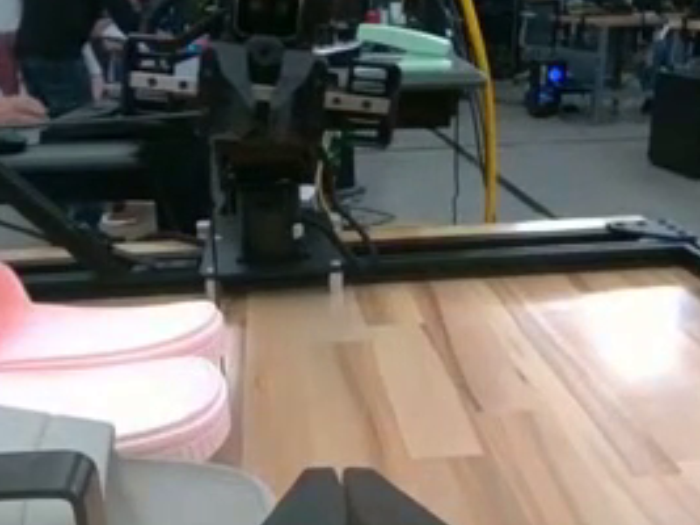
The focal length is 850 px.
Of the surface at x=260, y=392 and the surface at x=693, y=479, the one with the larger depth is the surface at x=260, y=392.
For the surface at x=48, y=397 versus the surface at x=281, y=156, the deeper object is the surface at x=281, y=156.
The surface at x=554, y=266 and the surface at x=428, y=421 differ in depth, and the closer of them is the surface at x=428, y=421.
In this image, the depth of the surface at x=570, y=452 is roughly 47.6 cm.
